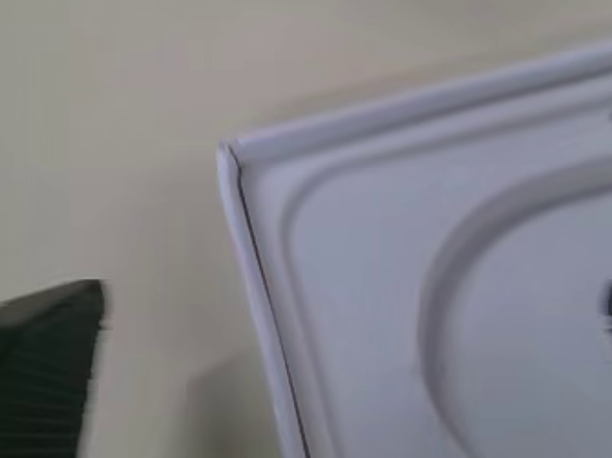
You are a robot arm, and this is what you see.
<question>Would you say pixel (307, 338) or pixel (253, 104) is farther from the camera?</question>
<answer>That's pixel (253, 104).</answer>
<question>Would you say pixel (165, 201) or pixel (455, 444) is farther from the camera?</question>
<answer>That's pixel (165, 201).</answer>
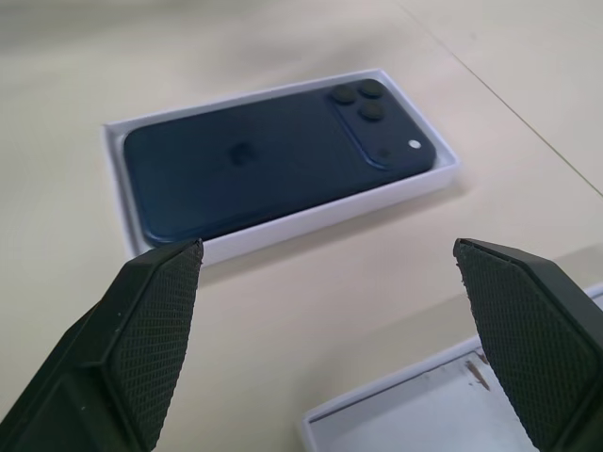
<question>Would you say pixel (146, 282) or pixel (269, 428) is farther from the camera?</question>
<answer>That's pixel (269, 428).</answer>
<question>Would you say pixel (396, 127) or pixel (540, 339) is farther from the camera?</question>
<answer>That's pixel (396, 127).</answer>
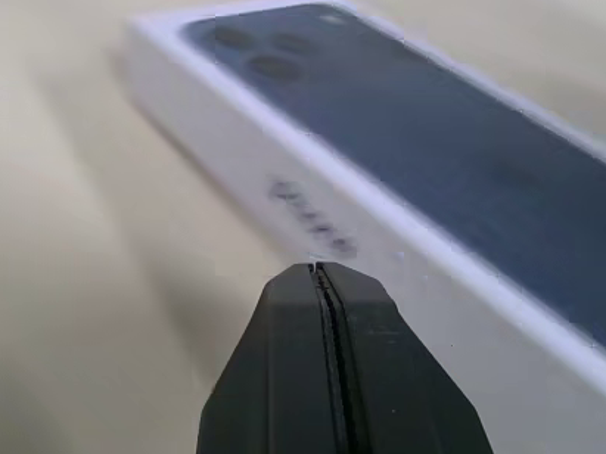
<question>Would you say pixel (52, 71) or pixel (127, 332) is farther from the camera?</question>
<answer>That's pixel (52, 71).</answer>
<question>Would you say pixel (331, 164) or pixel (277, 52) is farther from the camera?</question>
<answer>That's pixel (277, 52).</answer>
